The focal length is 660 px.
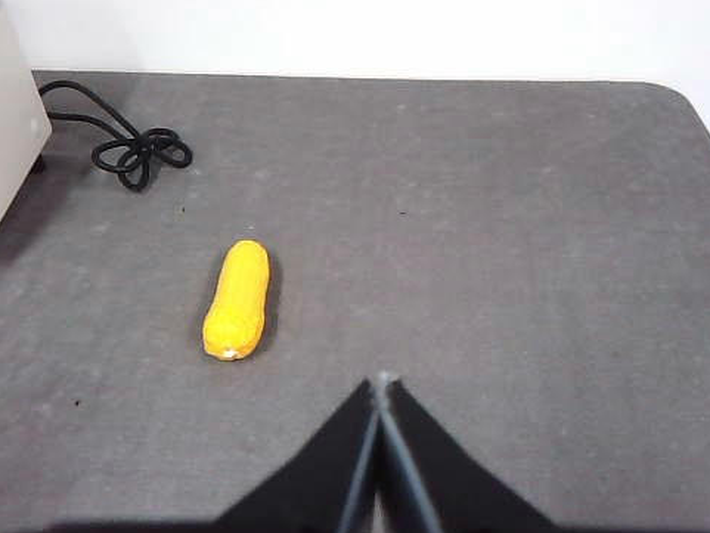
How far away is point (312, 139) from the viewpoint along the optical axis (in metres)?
0.77

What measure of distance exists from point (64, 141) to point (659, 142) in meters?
0.68

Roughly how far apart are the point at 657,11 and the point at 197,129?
1.890ft

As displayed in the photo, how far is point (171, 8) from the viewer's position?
32.36 inches

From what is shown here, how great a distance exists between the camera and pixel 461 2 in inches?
31.76

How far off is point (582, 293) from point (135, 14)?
624mm

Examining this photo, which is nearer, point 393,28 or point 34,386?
point 34,386

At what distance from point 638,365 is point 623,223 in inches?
7.24

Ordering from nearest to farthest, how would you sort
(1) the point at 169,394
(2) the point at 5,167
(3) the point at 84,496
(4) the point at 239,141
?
1. (3) the point at 84,496
2. (1) the point at 169,394
3. (2) the point at 5,167
4. (4) the point at 239,141

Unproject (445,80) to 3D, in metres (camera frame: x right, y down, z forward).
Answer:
(0.120, -0.248, 0.881)

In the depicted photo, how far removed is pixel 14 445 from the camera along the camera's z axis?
486 millimetres

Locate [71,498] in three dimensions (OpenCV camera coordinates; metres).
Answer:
(-0.189, 0.155, 0.457)

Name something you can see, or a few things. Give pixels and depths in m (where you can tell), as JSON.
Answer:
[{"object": "corn", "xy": [238, 300], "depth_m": 0.539}, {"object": "black cord", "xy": [121, 143]}]

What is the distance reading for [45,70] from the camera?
0.88m

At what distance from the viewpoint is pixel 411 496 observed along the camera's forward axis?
92mm

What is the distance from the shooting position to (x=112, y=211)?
0.68 m

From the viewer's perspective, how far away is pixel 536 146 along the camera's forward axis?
2.515 feet

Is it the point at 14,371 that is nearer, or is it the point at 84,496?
the point at 84,496
